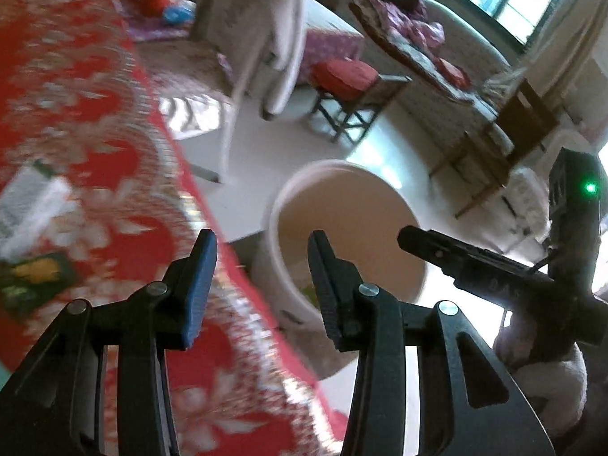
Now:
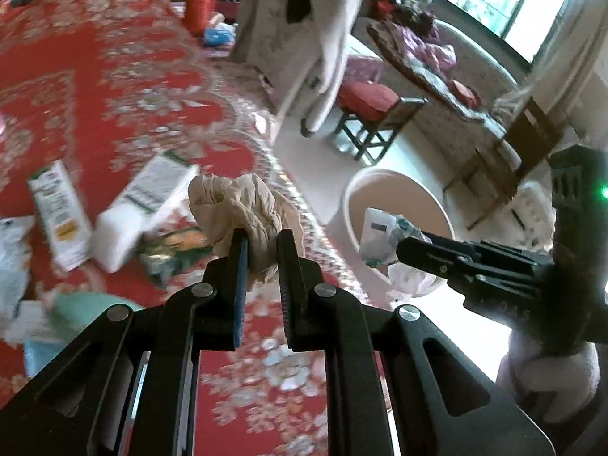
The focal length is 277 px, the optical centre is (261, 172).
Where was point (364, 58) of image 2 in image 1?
[343, 34]
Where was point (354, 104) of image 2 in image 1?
[329, 83]
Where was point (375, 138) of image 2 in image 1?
[353, 119]
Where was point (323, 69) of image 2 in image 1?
[277, 42]
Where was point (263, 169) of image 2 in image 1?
[147, 175]
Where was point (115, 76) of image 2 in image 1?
[26, 71]
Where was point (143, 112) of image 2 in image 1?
[38, 111]
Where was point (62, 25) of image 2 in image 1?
[1, 19]
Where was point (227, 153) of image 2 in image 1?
[110, 155]
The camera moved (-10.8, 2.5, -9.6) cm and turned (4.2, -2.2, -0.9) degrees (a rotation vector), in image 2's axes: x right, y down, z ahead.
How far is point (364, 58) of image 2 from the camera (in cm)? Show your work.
Same point in image 1: (343, 34)
Lens distortion: too large to triangulate
Depth: about 163.8 cm
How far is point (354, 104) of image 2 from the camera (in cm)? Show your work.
Same point in image 1: (329, 83)
Lens distortion: too large to triangulate
Depth: about 143.0 cm
